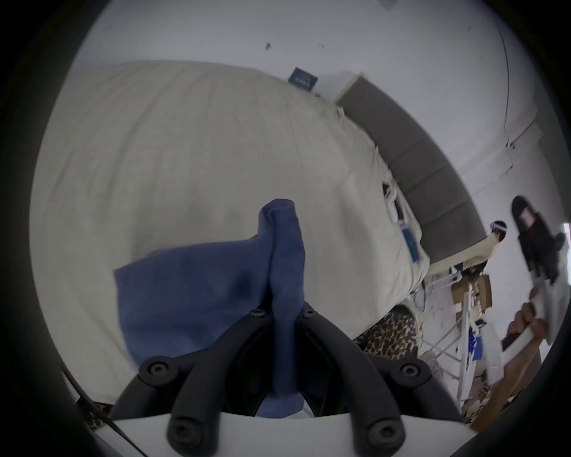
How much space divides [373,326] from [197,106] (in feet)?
2.374

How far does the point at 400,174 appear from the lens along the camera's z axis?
0.622m

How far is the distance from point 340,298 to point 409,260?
1.233ft

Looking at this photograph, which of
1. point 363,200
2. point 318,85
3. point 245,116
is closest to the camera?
point 245,116

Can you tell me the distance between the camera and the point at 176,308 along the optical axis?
4.97 inches

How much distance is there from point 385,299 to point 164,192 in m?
0.510

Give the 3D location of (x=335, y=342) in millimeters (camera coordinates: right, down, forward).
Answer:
(23, 51, 63)

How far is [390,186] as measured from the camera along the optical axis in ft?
2.014

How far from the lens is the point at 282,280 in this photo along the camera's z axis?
107 millimetres

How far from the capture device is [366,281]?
1.115ft

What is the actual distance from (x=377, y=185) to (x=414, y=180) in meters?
0.220

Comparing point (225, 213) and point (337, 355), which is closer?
point (337, 355)

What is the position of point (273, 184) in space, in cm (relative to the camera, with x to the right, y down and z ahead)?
(-2.4, -8.5, 31.8)

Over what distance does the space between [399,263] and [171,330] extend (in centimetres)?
56.3

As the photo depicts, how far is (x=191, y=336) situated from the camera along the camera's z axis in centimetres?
12.2

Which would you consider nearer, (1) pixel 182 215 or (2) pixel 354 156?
(1) pixel 182 215

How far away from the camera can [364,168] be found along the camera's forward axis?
558mm

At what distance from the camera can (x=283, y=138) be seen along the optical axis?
404mm

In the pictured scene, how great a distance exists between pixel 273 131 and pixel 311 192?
0.669 feet

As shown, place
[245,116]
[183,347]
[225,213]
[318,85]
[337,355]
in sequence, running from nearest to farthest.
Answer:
[337,355] → [183,347] → [225,213] → [245,116] → [318,85]

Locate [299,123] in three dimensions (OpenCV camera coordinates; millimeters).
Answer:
(45, -350, 490)

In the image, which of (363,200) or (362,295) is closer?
(362,295)

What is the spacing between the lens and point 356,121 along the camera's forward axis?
0.796 m
